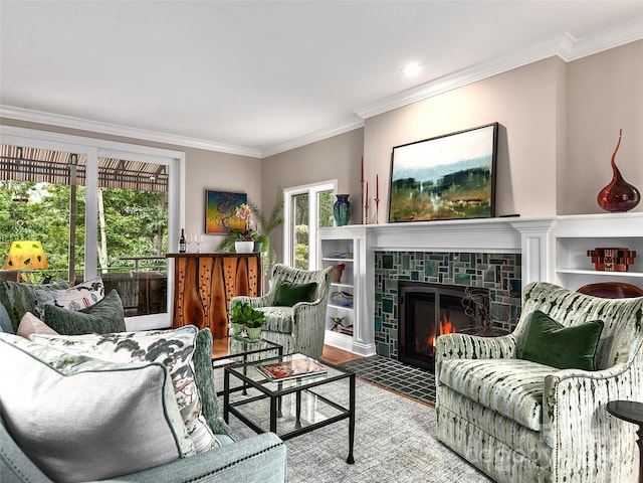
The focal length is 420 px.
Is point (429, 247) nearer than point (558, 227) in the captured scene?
No

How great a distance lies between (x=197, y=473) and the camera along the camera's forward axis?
950 millimetres

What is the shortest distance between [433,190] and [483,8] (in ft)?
4.81

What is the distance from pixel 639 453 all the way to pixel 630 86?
2.26m

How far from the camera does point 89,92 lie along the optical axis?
3887 mm

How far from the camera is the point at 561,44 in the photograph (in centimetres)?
288

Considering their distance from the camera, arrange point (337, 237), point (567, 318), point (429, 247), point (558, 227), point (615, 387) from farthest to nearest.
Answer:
point (337, 237) → point (429, 247) → point (558, 227) → point (567, 318) → point (615, 387)

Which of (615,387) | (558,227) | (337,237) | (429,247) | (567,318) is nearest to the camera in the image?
(615,387)

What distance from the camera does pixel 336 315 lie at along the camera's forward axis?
4902 mm

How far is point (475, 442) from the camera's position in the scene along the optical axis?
2080mm

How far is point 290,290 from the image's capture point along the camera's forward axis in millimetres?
4137

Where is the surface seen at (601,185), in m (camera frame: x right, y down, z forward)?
(1.91, -0.38, 2.85)

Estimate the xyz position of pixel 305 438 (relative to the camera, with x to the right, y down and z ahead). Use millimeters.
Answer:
(-90, 1141, 2430)

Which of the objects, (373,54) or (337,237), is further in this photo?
(337,237)

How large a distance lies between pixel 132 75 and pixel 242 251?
2491 mm

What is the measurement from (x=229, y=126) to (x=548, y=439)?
4425mm

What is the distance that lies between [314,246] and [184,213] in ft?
5.83

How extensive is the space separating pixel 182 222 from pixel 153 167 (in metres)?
0.80

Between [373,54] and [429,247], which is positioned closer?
[373,54]

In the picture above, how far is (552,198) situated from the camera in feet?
9.60

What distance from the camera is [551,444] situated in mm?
1705

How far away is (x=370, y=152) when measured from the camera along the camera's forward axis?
14.1ft

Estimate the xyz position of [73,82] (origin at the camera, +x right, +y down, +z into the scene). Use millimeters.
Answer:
(-2162, -1390, 3650)
